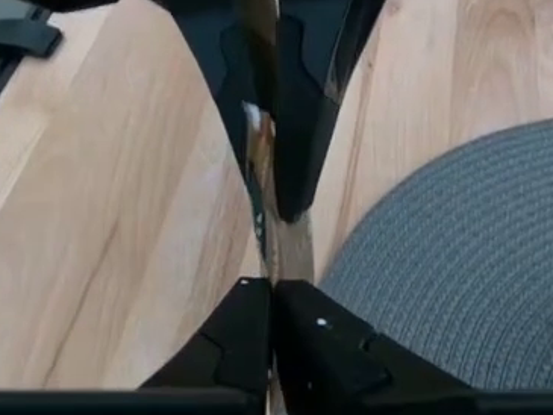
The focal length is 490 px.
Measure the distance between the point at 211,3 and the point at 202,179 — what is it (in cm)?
16.4

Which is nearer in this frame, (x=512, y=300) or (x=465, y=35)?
(x=512, y=300)

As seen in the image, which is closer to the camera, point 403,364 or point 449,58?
point 403,364

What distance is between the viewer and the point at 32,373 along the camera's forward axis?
0.712 ft

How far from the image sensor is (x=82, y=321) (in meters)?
0.23

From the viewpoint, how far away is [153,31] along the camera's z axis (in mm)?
329

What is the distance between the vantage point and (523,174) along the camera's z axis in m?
0.27

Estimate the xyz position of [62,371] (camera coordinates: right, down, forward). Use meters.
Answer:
(-0.097, 0.075, 0.218)

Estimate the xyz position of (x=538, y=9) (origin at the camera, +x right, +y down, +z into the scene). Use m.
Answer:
(0.165, -0.125, 0.331)

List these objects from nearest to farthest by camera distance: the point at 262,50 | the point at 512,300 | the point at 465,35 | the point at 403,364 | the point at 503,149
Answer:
the point at 403,364 < the point at 262,50 < the point at 512,300 < the point at 503,149 < the point at 465,35

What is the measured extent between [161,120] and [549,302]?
0.22 metres

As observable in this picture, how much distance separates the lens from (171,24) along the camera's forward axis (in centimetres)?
33.1

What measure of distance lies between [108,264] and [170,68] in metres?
0.14

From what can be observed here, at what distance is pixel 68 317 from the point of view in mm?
230

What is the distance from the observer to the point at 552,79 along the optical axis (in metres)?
0.30

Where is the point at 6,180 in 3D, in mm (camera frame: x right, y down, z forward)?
(-154, -15, 269)

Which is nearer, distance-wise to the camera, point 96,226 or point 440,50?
point 96,226

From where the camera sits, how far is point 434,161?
27.2 cm

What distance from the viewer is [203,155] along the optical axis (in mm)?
277

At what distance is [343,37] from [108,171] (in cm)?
19.7

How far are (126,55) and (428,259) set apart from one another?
0.731ft

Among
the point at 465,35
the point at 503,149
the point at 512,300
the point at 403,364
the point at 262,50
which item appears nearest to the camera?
the point at 403,364

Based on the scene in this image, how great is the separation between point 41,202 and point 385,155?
0.19 m
